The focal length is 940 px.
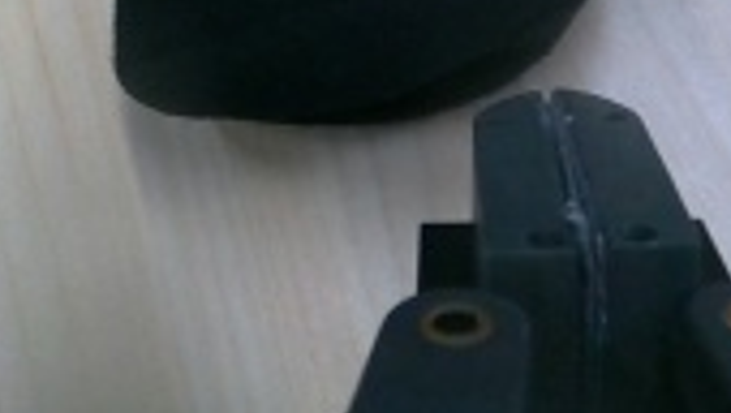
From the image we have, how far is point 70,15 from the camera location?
0.162 m

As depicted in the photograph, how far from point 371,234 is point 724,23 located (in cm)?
6.5

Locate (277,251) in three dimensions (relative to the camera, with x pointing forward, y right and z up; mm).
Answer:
(139, -12, -6)

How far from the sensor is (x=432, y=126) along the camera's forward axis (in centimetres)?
14.3

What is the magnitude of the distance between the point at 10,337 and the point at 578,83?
0.091 meters

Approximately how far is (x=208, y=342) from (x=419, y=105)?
4.6cm

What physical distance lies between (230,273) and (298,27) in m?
0.037

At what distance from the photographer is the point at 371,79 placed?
0.451 ft

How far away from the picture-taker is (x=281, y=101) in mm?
139

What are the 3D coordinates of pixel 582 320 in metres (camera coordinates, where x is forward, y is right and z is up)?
(0.075, 0.018, -0.009)

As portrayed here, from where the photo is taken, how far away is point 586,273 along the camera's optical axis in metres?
0.075

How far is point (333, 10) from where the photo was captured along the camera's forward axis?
0.141 metres

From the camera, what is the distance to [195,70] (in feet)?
0.459

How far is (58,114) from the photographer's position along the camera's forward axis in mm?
155

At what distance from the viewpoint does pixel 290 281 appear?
137mm

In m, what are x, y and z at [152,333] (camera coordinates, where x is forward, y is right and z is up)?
(0.137, -0.029, -0.017)
